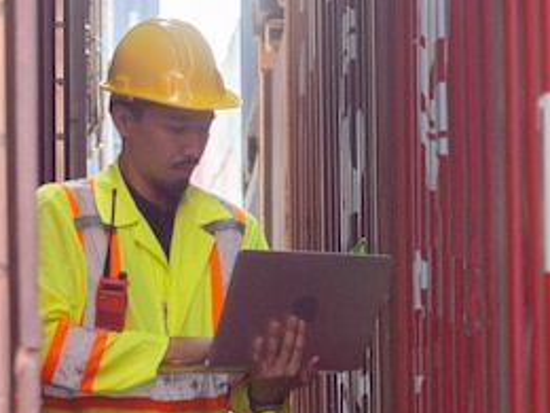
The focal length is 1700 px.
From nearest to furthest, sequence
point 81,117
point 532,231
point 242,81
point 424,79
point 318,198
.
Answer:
point 532,231 → point 424,79 → point 318,198 → point 81,117 → point 242,81

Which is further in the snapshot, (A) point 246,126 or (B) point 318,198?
(A) point 246,126

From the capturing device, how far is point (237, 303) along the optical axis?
4.43 meters

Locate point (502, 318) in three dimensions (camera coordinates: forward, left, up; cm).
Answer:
(366, -49, -24)

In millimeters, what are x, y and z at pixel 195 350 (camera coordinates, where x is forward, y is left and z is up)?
(4689, 217, -394)

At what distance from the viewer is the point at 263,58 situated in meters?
10.8

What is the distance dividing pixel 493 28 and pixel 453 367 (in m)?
0.92

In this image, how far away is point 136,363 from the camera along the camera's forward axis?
4.56 metres

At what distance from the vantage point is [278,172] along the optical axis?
400 inches

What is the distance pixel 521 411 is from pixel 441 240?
3.10ft

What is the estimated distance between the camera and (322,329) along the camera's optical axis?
4644 millimetres

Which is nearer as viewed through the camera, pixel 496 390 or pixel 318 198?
pixel 496 390

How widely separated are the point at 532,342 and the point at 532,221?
25 centimetres

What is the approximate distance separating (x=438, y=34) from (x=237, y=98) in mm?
958

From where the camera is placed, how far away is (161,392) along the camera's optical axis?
186 inches

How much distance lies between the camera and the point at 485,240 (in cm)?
387

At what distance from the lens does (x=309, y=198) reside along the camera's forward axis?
8094 millimetres

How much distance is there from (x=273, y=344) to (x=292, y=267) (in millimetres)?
263

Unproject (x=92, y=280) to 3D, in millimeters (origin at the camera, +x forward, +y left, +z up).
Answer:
(4858, 515, -210)

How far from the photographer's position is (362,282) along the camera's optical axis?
179 inches

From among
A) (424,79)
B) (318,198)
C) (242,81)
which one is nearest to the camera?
(424,79)

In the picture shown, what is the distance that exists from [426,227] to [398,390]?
0.62 metres

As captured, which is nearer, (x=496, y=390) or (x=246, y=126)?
(x=496, y=390)
